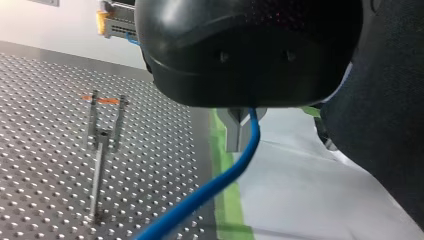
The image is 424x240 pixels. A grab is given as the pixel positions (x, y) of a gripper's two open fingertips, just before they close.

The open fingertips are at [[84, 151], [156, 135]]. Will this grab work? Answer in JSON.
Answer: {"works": false, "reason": "misses"}

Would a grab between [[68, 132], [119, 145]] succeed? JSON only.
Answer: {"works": false, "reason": "misses"}

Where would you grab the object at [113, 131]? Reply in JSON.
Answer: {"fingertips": [[68, 130], [138, 117]]}

